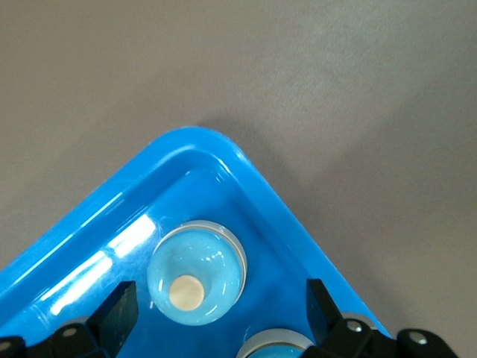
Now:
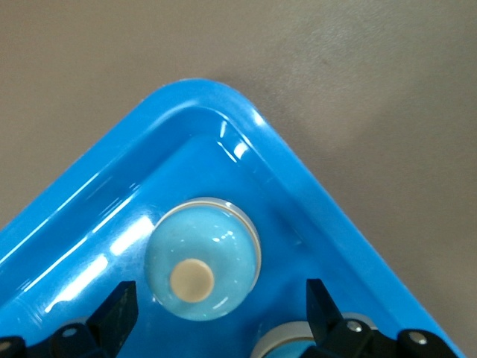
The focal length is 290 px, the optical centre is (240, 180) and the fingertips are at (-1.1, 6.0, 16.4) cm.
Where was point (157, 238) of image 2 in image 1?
[159, 256]
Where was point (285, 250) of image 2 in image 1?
[267, 266]
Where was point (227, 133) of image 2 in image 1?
[219, 169]
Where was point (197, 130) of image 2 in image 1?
[195, 164]
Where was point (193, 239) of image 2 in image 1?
[189, 258]
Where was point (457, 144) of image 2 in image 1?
[416, 181]
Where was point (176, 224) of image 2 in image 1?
[175, 244]
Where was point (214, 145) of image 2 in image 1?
[209, 176]
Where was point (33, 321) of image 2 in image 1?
[42, 323]
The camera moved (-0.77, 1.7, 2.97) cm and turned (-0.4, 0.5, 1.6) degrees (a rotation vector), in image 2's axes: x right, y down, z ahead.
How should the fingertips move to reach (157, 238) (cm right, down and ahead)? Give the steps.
Match in image 1: (159, 256)
Lens distortion: small, but the point shifts too little to triangulate reliably
Estimated depth ≈ 14.6 cm
Right of the camera = (x - centre x) · depth / focal length = (157 - 240) · 14.6 / 290 = -4.2 cm
Down from the camera = (y - centre y) · depth / focal length = (238 - 180) · 14.6 / 290 = 2.9 cm
Offset = (right, down, depth) - fingertips = (-4.2, 2.9, 14.6) - (-1.1, 6.0, 16.4) = (-3.1, -3.1, -1.8) cm
Between the fingers? no
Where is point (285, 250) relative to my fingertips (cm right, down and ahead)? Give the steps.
Match in image 1: (267, 266)
Lens distortion: small
Without the rotation = (267, 266) rotated by (0.4, -0.5, -1.6) degrees = (267, 263)
Parallax in x = 267 - 285 = -18 px
Pixels from centre = 267 - 240 = 27 px
Depth = (focal length · move right - pixels from centre · move ahead) / parallax = (290 · (-0.77) - 27 · 2.97) / (-18) = (-223.3 - 80.19) / (-18) = -303.49 / (-18) = 16.9 cm
Right of the camera = (x - centre x) · depth / focal length = (285 - 240) · 16.9 / 290 = 2.6 cm
Down from the camera = (y - centre y) · depth / focal length = (250 - 180) · 16.9 / 290 = 4.1 cm
Offset = (right, down, depth) - fingertips = (2.6, 4.1, 16.9) - (-1.1, 6.0, 16.4) = (3.7, -1.9, 0.5) cm
Between the fingers? maybe
